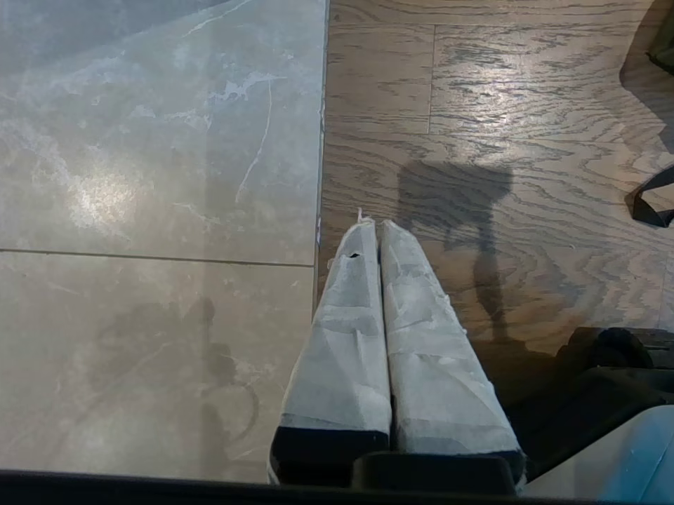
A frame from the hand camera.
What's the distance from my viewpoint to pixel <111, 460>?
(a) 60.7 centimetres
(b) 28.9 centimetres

a

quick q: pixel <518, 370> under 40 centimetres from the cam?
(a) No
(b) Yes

a

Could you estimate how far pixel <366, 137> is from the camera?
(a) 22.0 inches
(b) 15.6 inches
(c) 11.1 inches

a

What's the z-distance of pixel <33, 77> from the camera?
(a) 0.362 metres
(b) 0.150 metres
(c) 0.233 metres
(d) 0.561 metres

d

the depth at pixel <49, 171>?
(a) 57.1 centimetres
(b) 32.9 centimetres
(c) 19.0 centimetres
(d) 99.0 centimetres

a

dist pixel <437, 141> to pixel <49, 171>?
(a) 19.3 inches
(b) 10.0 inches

a

